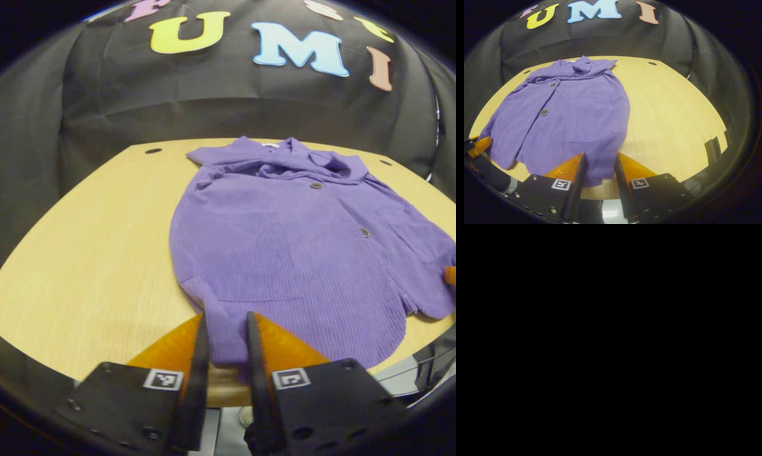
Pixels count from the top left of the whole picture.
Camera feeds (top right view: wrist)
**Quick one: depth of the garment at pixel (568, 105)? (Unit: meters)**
0.196 m

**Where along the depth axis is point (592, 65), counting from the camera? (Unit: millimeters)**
364 mm

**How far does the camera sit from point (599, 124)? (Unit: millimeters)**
169 mm

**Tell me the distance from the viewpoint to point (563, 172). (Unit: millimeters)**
74 mm

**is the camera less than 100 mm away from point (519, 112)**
no

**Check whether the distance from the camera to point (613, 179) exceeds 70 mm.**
yes

